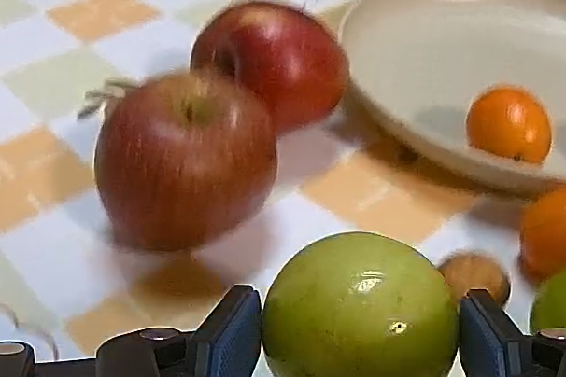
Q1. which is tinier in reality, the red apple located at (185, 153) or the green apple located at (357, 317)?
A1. green apple

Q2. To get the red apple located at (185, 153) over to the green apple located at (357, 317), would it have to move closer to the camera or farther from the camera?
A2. closer

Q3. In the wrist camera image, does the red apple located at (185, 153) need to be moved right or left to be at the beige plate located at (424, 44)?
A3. right

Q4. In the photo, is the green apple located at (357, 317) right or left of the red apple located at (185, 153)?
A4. right

